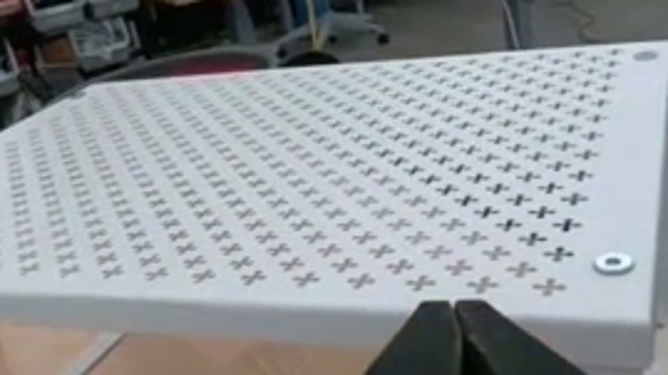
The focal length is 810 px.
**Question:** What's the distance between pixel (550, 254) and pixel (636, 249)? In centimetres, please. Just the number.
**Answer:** 2.1

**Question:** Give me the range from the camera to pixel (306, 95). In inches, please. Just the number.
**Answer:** 14.6

